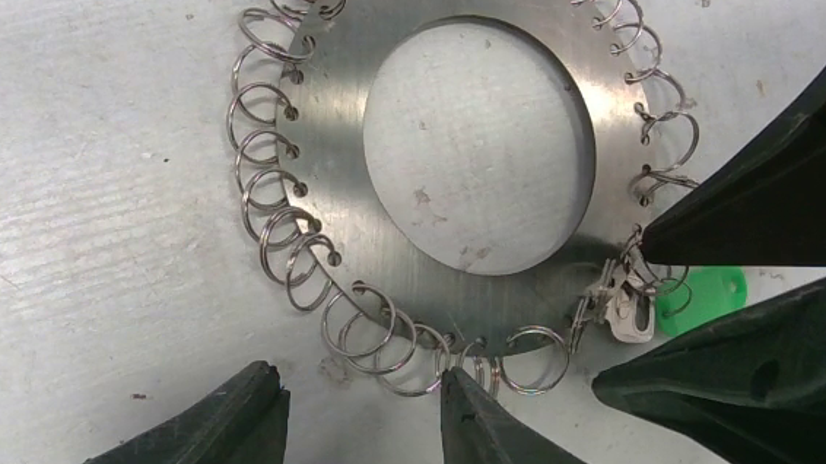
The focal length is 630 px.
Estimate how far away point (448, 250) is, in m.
0.207
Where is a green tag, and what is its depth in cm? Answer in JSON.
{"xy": [717, 282], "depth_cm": 23.2}
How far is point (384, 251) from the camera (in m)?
0.199
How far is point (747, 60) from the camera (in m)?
0.258
